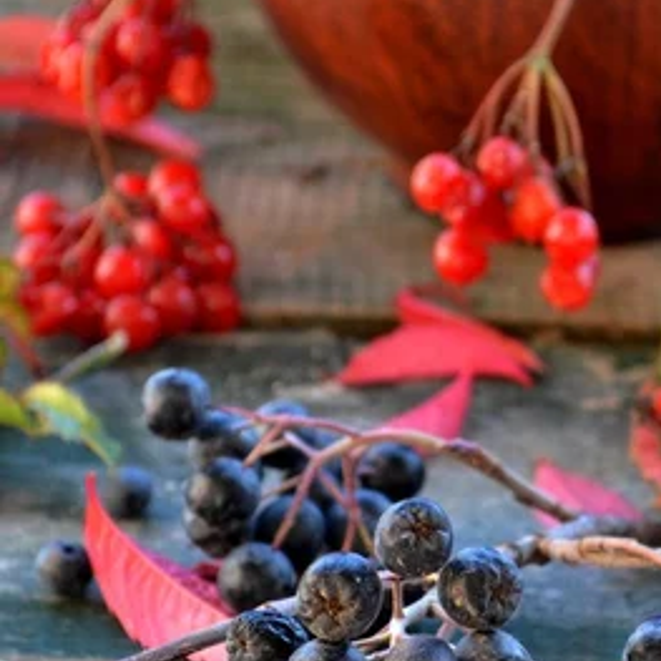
Edge to edge, the red viburnum berry cluster located at (126, 260) spans 3.8 cm.
The red viburnum berry cluster located at (126, 260) lies at roughly 52.8 cm from the camera.
